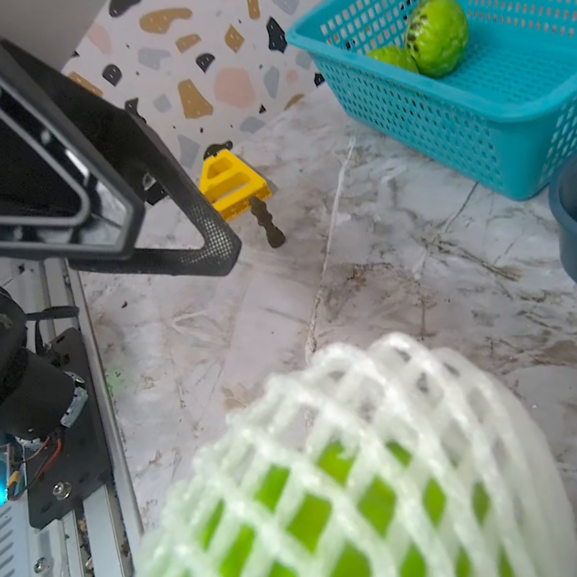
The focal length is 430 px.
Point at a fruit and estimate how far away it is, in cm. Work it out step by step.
Location: (437, 34)
Opposite edges: (408, 24), (466, 46)
Span in the image = sqrt((466 - 408)^2 + (46 - 24)^2) = 62 px
True span ≈ 6.7 cm
Depth = focal length * true span / span in the image = 430 * 6.7 / 62 = 46.5 cm
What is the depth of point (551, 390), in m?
0.278
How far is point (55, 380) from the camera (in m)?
0.382
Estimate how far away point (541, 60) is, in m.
0.475
